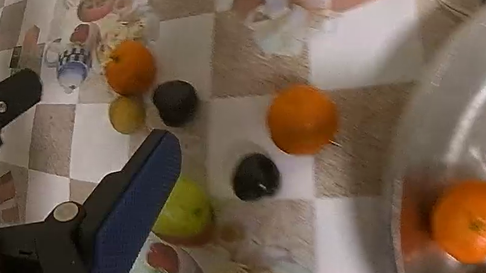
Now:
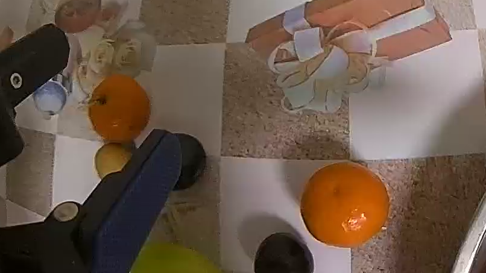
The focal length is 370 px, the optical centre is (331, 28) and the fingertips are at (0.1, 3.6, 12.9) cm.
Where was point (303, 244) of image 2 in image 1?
[272, 162]
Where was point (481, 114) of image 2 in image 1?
[417, 48]
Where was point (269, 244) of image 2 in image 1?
[244, 163]
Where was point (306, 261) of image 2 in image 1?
[275, 176]
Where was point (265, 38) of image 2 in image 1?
[245, 5]
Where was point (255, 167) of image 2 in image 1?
[237, 104]
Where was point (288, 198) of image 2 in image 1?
[262, 127]
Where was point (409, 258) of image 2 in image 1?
[362, 173]
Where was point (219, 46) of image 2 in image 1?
[209, 15]
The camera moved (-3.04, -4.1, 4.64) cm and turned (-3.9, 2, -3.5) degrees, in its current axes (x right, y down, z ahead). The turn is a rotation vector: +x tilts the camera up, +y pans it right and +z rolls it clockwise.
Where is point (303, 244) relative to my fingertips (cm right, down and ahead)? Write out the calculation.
Same point in image 1: (272, 162)
Lens distortion: too large to triangulate
Estimated depth ~ 14.6 cm
Right of the camera ~ -1.3 cm
Down from the camera ~ 9.8 cm
Offset = (right, down, depth) - fingertips = (-1.3, 9.8, 14.6) - (0.1, 3.6, 12.9) = (-1.4, 6.2, 1.7) cm
Between the fingers? no
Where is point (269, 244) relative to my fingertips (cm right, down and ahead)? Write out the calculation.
Same point in image 1: (244, 163)
Lens distortion: too large to triangulate
Estimated depth ~ 14.3 cm
Right of the camera ~ -2.8 cm
Down from the camera ~ 9.6 cm
Offset = (right, down, depth) - fingertips = (-2.8, 9.6, 14.3) - (0.1, 3.6, 12.9) = (-2.9, 6.0, 1.4) cm
Between the fingers? no
